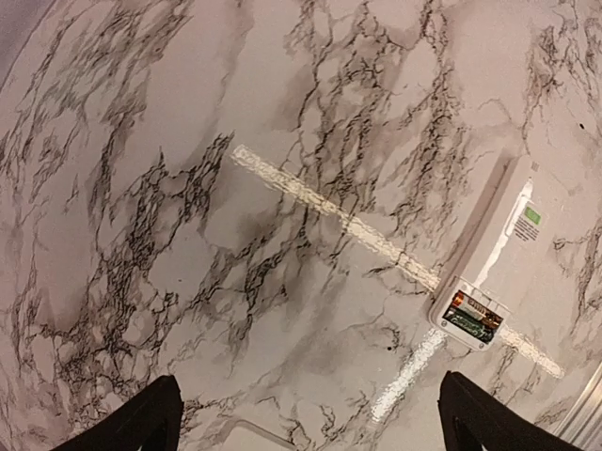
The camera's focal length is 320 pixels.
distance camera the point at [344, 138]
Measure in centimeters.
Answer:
20.7
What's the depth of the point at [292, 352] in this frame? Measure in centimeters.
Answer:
21.2
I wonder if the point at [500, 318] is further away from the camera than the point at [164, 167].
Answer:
no
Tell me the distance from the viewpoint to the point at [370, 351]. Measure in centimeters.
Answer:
20.8
